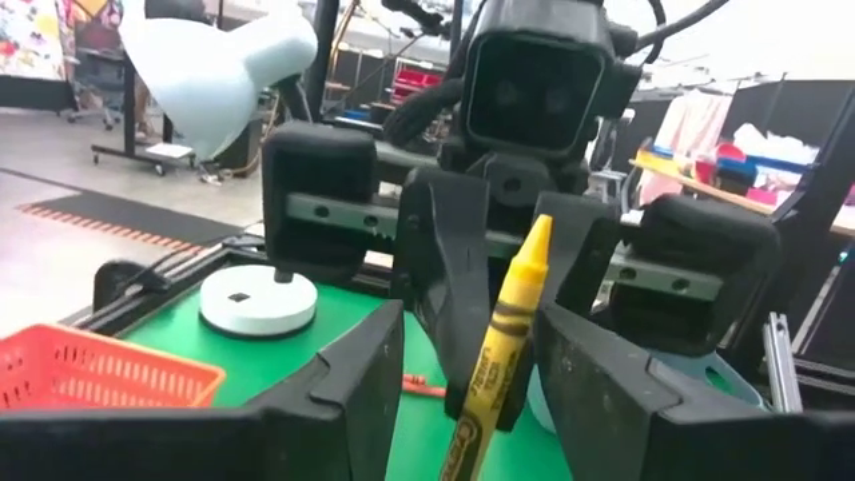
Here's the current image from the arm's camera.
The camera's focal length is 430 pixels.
Q: how far left right up down to get on the orange basket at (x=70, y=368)
A: Left: 28.0 cm, then down: 14.0 cm.
Q: Distance between end-effector fingertips and the yellow crayon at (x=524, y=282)?
A: Roughly 1.9 cm.
Q: How much farther forward along the tool axis is the orange basket than the fingertips?
A: Roughly 17.0 cm.
